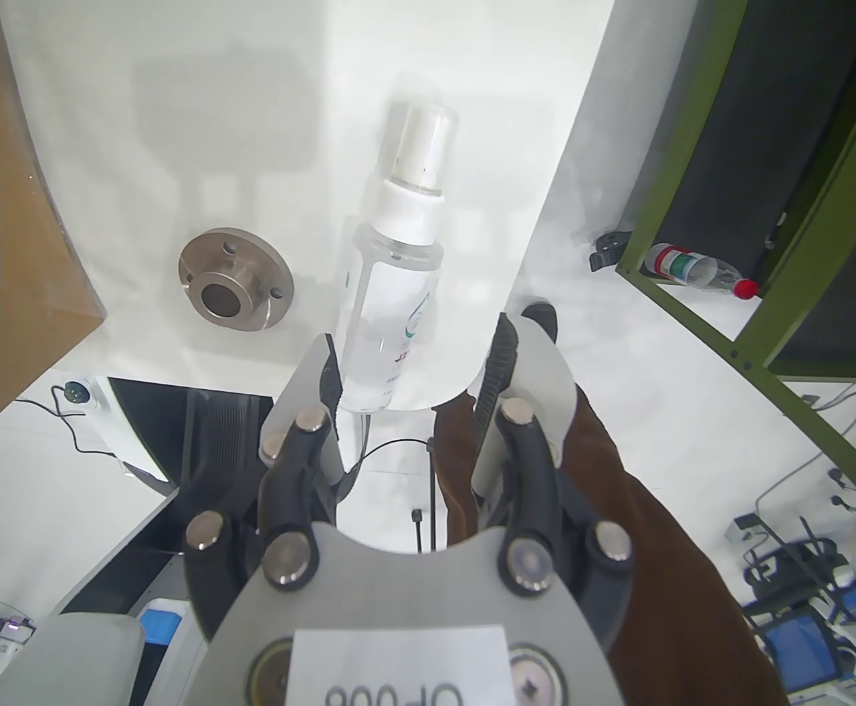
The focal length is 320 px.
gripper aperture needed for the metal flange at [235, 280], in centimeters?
4.8 cm

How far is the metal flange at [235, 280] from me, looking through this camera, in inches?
5.8 in

